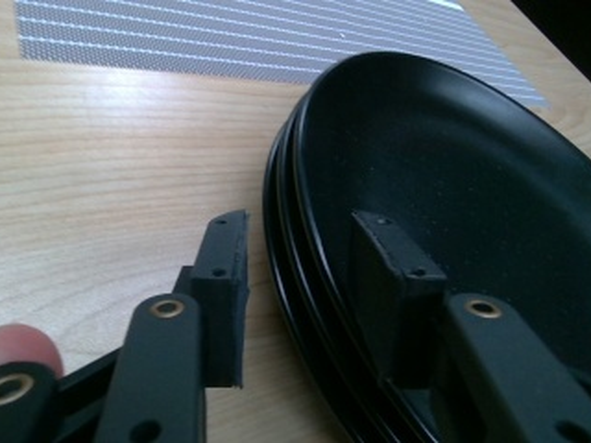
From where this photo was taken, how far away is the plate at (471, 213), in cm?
20.8
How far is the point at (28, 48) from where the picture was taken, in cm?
16.0
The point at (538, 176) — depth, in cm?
23.2
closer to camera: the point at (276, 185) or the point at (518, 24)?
point at (276, 185)
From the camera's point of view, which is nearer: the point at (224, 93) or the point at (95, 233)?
point at (95, 233)
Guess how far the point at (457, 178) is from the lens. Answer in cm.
21.5
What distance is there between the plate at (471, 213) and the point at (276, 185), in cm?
12.5
